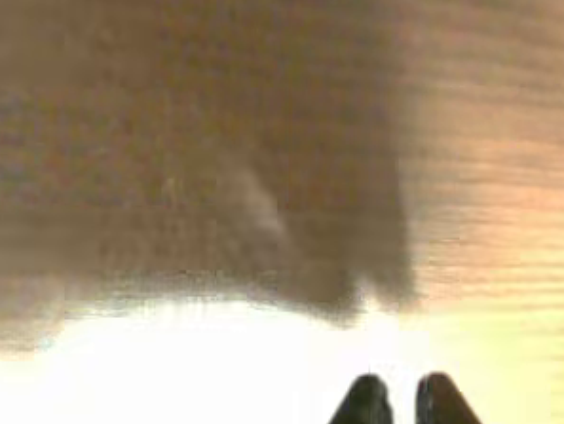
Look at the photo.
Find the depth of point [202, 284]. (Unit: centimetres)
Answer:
10.4 centimetres.
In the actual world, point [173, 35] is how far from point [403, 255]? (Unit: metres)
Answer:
0.052 metres.
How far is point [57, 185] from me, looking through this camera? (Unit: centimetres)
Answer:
9.5 centimetres.
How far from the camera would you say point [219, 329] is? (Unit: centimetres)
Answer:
10.8 centimetres.
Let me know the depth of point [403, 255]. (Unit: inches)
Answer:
4.3 inches.
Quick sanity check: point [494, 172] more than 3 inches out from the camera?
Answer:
Yep.
